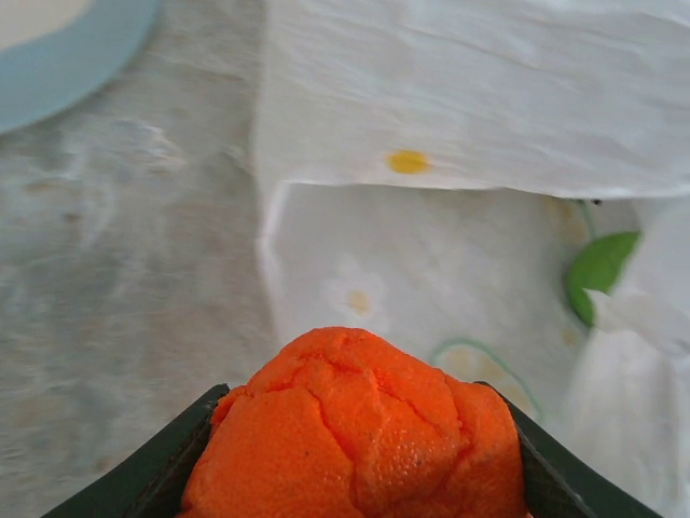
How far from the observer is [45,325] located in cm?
15.2

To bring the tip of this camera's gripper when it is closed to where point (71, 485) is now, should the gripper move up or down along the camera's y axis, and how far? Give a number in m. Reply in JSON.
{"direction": "down", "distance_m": 0.043}

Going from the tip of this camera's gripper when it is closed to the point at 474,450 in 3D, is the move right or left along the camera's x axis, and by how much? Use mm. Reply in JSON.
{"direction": "right", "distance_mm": 21}

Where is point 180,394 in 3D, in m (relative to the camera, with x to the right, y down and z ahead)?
(-0.064, 0.052, 0.164)

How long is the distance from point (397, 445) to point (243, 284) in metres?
0.14

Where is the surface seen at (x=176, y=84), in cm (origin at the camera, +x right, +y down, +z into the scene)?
(-8.3, -8.7, 20.8)

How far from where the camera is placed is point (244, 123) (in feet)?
0.72

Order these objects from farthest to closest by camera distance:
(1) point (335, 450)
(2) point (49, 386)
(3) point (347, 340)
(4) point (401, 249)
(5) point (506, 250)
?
(5) point (506, 250), (4) point (401, 249), (2) point (49, 386), (3) point (347, 340), (1) point (335, 450)

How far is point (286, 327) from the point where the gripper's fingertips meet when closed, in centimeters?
10.1

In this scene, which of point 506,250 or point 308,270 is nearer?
point 308,270

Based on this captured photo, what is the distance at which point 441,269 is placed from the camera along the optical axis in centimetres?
24.5

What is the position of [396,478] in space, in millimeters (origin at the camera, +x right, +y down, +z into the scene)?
(8, 33, 64)

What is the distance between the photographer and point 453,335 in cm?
23.3

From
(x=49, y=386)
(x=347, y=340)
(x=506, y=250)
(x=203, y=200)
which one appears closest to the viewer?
(x=347, y=340)

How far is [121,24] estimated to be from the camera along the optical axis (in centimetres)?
19.8

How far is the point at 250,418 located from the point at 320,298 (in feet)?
0.44

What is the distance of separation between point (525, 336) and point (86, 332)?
23.3cm

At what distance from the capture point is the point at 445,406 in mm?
74

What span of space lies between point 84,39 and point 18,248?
101 millimetres

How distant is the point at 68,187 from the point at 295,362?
0.14 m

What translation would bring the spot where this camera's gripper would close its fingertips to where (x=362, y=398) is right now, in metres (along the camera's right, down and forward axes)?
(0.002, -0.010, -0.025)

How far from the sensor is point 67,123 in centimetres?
17.8

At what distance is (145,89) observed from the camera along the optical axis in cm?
19.9

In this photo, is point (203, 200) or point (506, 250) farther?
point (506, 250)

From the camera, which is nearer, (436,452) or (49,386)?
(436,452)

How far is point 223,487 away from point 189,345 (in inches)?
4.63

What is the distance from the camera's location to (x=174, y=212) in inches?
7.34
